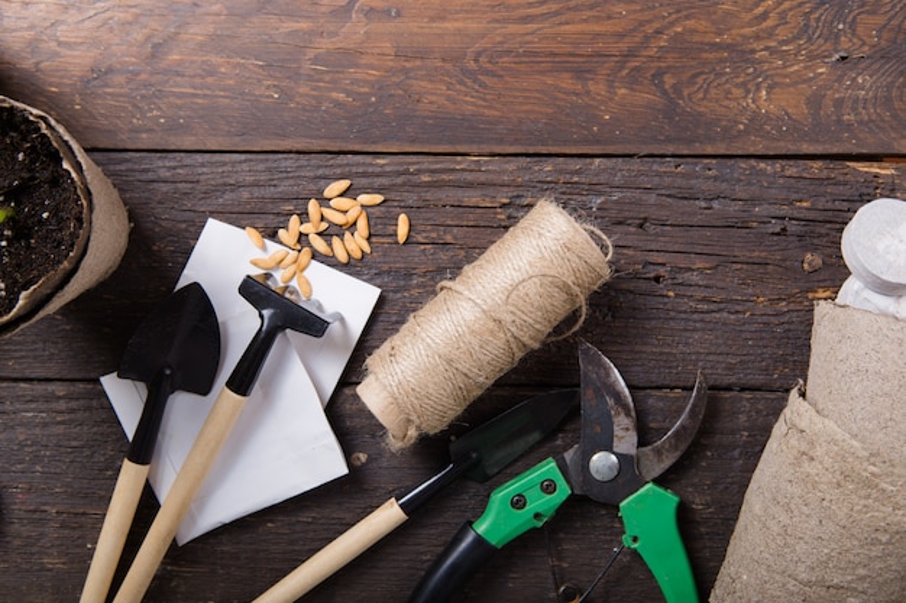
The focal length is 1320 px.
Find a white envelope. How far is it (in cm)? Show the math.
Location: (275, 402)
Edges: (214, 527), (278, 246)
Size in pixels = sqrt((278 - 214)^2 + (527 - 246)^2) = 288 px
True size ≈ 11.9 cm
Distance from the camera = focal length * true size / size in pixels = 1320 * 11.9 / 288 = 54.5 cm
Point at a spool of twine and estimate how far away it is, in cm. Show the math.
Location: (485, 323)
Edges: (378, 418), (592, 227)
Size in pixels = sqrt((592 - 378)^2 + (418 - 227)^2) = 287 px
True size ≈ 11.0 cm
Distance from the camera = focal length * true size / size in pixels = 1320 * 11.0 / 287 = 50.6 cm
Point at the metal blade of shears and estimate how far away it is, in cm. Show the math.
Location: (675, 437)
Edges: (644, 477), (706, 385)
Size in pixels = sqrt((706 - 644)^2 + (477 - 385)^2) = 111 px
True size ≈ 4.5 cm
Distance from the camera = focal length * true size / size in pixels = 1320 * 4.5 / 111 = 53.5 cm
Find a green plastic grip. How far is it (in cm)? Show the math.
Location: (523, 503)
Edges: (482, 535), (562, 473)
Size in pixels = sqrt((562 - 482)^2 + (535 - 473)^2) = 101 px
True size ≈ 4.0 cm
Distance from the camera = focal length * true size / size in pixels = 1320 * 4.0 / 101 = 52.3 cm
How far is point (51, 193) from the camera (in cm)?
51.0
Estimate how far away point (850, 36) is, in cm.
53.8
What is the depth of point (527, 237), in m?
0.505
